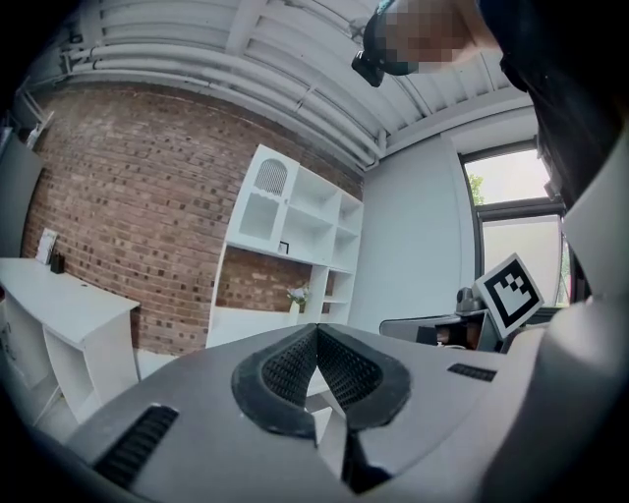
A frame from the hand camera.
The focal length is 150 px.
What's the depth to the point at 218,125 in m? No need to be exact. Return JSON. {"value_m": 0.9}
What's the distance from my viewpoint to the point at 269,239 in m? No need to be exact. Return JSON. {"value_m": 0.8}
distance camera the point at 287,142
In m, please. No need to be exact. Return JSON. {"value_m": 1.3}
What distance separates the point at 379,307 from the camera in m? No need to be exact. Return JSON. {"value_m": 1.3}
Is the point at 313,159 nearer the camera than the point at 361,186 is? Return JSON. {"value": true}
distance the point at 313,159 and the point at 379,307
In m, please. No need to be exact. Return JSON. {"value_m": 1.6}
